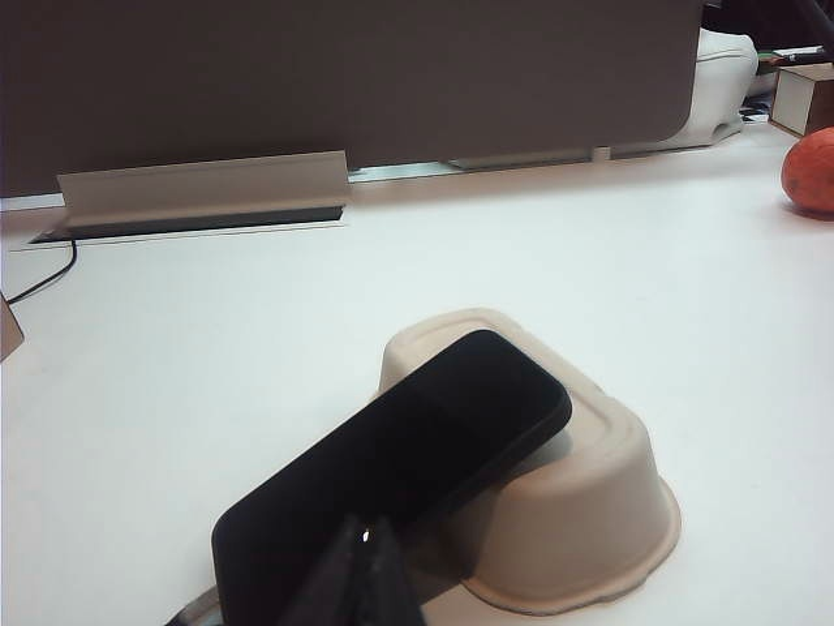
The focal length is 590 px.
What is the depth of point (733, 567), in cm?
25.8
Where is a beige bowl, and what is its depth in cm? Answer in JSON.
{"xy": [580, 522], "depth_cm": 24.5}
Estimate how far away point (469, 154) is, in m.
0.778
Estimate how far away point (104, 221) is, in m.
0.760
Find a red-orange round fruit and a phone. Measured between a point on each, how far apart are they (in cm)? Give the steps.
Red-orange round fruit: pixel (809, 162), depth ~ 56.4 cm
Phone: pixel (441, 436), depth ~ 25.7 cm
Gap across the image ~ 40.8 cm
Depth gap = 56.4 - 25.7 = 30.7 cm
Total distance = sqrt(gap across the image**2 + depth gap**2) = sqrt(40.8**2 + 30.7**2) = 51.1 cm
